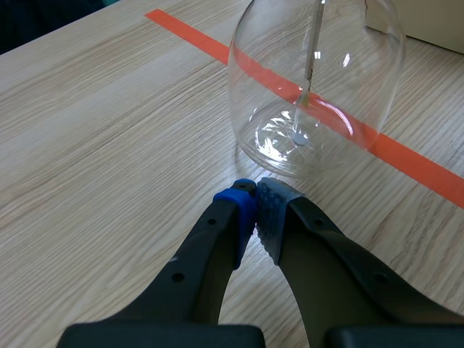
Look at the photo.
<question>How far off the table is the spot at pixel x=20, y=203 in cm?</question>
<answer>approx. 0.0 centimeters</answer>
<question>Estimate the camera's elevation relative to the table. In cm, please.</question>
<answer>approx. 15.5 centimeters</answer>
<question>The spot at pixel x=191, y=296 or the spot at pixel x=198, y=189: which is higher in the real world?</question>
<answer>the spot at pixel x=191, y=296</answer>
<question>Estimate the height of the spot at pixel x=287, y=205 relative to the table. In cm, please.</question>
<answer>approx. 6.4 centimeters</answer>
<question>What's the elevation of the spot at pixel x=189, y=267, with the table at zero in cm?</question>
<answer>approx. 8.6 centimeters</answer>
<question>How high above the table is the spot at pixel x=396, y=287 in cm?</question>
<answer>approx. 8.4 centimeters</answer>
